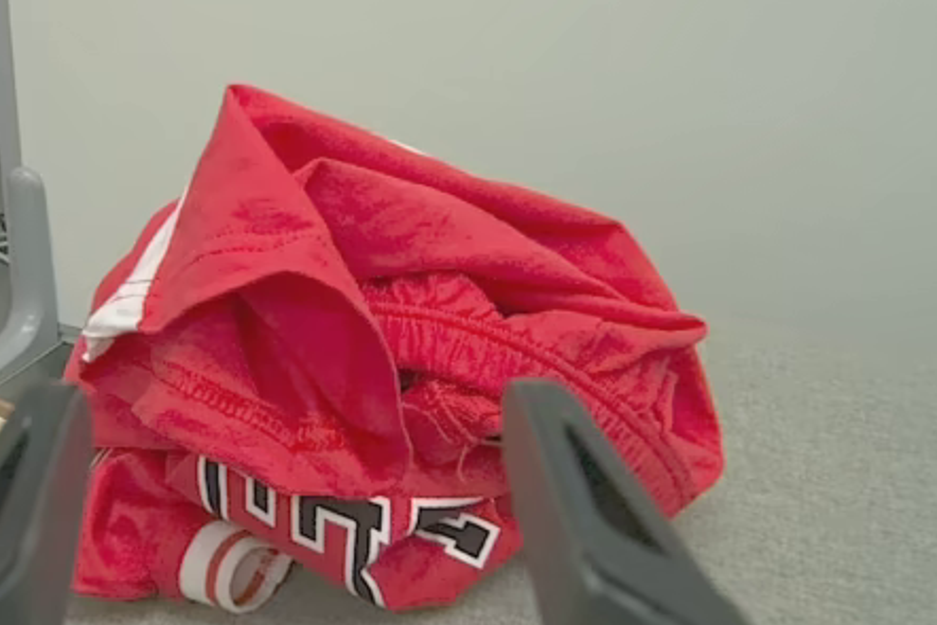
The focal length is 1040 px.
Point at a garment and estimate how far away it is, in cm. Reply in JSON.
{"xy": [382, 378], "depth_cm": 24.0}
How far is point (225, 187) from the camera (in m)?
0.260
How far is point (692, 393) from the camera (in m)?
0.317
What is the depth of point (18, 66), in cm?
99.3
